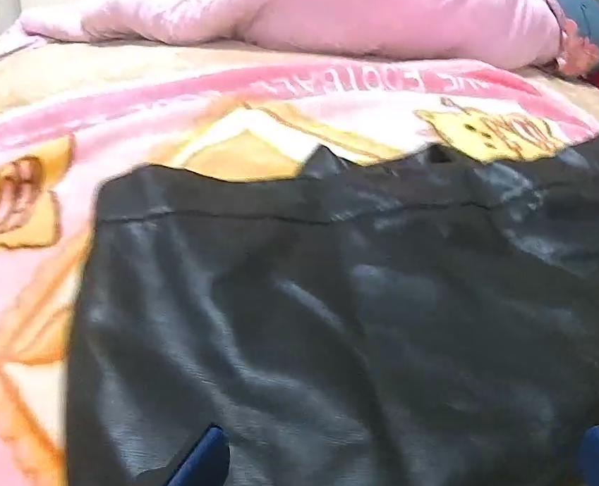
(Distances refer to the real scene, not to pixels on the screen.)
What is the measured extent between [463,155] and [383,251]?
0.581 feet

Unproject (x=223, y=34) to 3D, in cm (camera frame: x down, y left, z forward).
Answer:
(-44.8, 18.4, 85.6)

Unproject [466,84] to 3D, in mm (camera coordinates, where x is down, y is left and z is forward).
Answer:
(-249, -239, 598)

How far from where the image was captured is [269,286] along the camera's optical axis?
0.198 meters

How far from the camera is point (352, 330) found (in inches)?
7.48

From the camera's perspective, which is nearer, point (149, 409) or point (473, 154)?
point (149, 409)

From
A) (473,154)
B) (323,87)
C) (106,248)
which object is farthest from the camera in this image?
(323,87)

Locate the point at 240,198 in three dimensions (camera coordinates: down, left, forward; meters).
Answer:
(-0.026, 0.035, 0.252)

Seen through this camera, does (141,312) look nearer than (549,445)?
No

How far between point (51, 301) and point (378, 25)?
0.708m

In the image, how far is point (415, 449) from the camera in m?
0.140

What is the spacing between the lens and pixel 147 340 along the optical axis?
0.168m

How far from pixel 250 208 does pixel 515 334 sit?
0.158m

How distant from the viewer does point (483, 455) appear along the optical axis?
0.452 feet

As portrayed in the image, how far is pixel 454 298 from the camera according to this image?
0.216 metres

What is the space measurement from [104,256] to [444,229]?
0.637ft

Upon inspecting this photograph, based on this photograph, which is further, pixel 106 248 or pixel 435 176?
pixel 435 176

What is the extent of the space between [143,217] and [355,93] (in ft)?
1.307

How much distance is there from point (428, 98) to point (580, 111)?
0.308m

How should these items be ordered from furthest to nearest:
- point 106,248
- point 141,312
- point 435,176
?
point 435,176 > point 106,248 > point 141,312

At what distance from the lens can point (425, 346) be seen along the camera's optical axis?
0.617 ft

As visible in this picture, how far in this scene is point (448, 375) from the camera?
0.561 ft

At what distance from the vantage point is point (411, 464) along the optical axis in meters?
0.135
